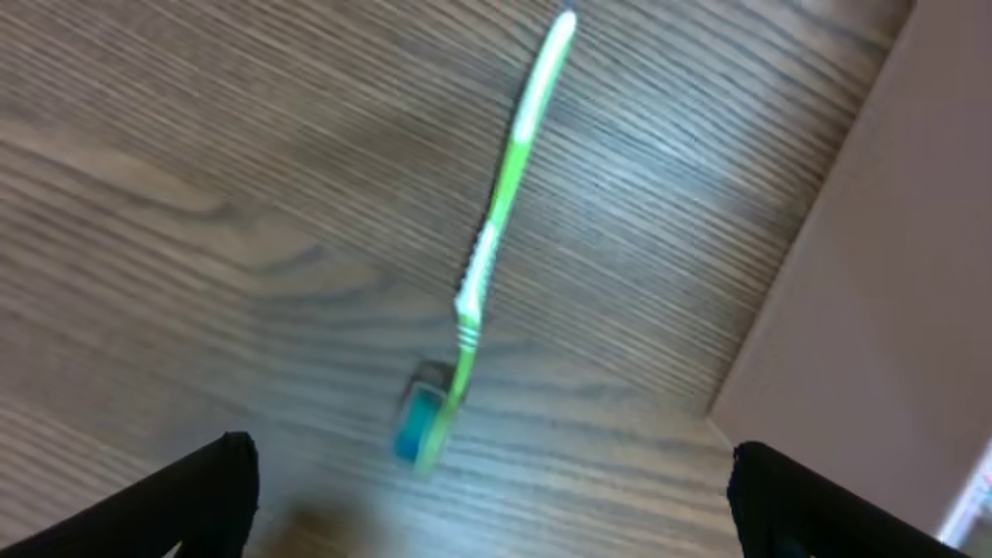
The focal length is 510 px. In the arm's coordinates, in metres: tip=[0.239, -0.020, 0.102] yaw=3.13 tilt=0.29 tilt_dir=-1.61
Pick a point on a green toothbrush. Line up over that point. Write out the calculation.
Green toothbrush: pixel (431, 405)
Spot straight below the gripper: (493, 319)
Gap right in the image ~ -0.026 m
Gap up in the image ~ -0.038 m
Image right, in the arm's axes = (cos(yaw), sin(yaw)) = (cos(3.13), sin(3.13)) = (-1.000, 0.012)
Image up, in the arm's axes = (-sin(yaw), cos(yaw)) = (-0.012, -1.000)
Move = gap right * image right + gap up * image up = -0.026 * (-1.000, 0.012) + (-0.038) * (-0.012, -1.000) = (0.026, 0.038) m
Goal = tip + move = (0.239, -0.020) + (0.026, 0.038) = (0.265, 0.018) m
Distance to move = sqrt(0.026**2 + 0.038**2) = 0.046 m
Lined up before the move (within 0.02 m)? 0.046 >= 0.02, so no
